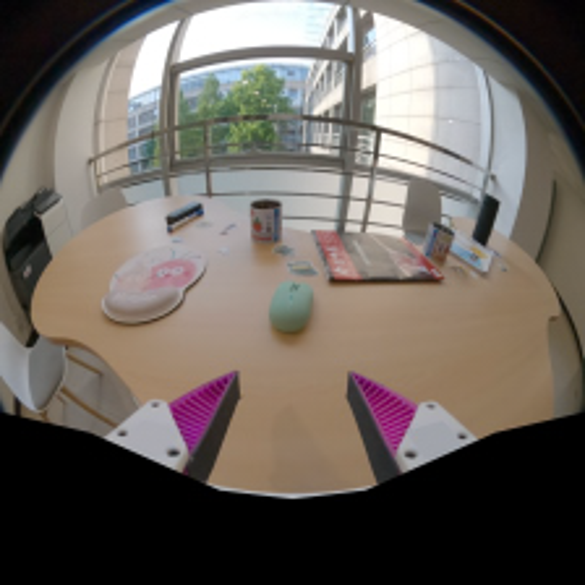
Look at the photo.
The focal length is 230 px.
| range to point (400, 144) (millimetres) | 1393 |
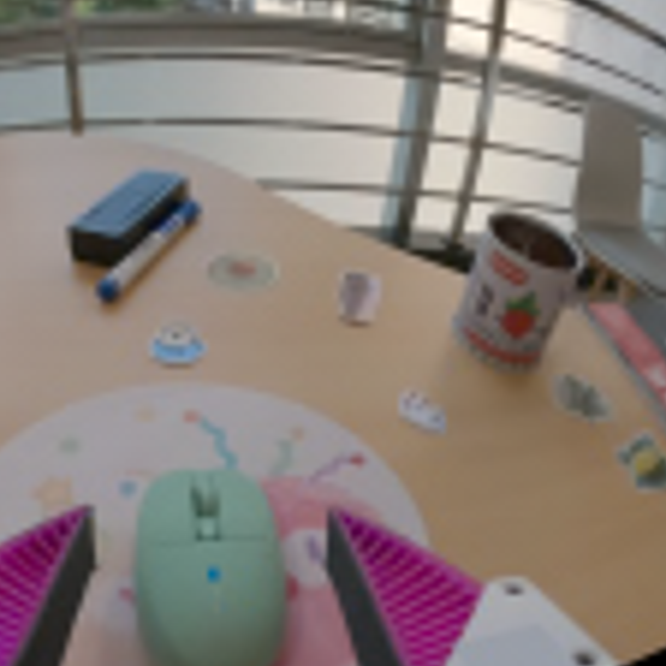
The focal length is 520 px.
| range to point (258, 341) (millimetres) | 329 |
